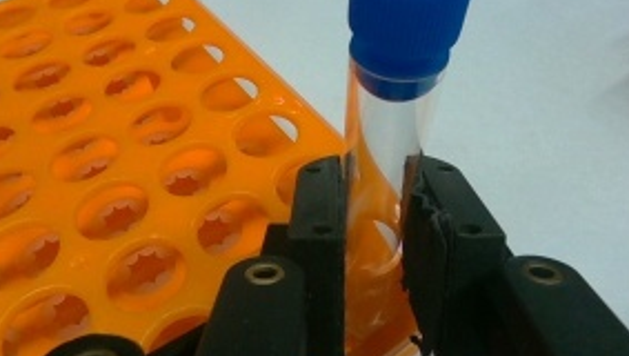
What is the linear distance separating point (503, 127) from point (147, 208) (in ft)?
0.486

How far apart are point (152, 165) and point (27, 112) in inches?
1.93

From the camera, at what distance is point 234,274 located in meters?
0.072

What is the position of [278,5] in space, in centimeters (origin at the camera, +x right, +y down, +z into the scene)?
(-2.0, -9.7, 27.3)

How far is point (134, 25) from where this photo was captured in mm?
178

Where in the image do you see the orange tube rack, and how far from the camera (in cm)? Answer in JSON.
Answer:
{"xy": [25, 139], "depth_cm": 14.2}

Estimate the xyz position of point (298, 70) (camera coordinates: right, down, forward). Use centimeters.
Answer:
(-0.7, -5.2, 23.4)

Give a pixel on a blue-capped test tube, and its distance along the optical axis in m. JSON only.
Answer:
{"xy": [401, 83], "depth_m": 0.057}

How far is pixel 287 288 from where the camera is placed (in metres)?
0.068

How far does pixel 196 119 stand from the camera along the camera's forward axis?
0.144 m

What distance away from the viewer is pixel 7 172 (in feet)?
0.440

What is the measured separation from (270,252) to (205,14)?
0.127 meters

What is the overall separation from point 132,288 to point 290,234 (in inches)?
2.13

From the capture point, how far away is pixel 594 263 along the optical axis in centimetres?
15.9

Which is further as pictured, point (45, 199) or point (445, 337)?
point (45, 199)

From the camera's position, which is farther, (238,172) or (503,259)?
(238,172)

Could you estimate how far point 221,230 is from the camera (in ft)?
0.399

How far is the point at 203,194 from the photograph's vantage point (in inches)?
4.99

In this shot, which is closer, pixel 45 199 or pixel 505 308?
pixel 505 308
